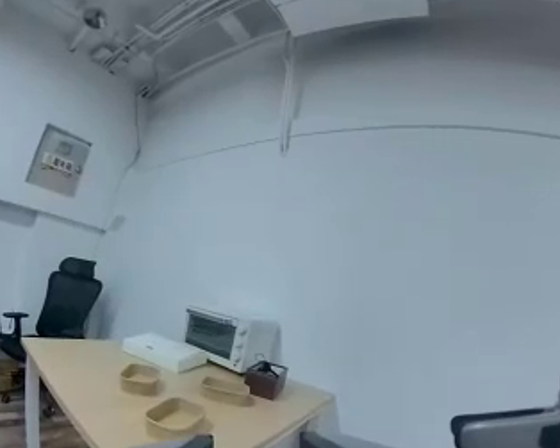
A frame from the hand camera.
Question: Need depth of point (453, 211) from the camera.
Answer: It's roughly 45.1 in from the lens.

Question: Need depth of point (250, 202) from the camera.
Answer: It's roughly 67.4 in from the lens.

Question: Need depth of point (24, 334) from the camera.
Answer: It's roughly 64.9 in from the lens.

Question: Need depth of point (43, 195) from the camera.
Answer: It's roughly 77.0 in from the lens.

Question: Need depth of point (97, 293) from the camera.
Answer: It's roughly 74.1 in from the lens.

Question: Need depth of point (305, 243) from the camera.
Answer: It's roughly 56.2 in from the lens.

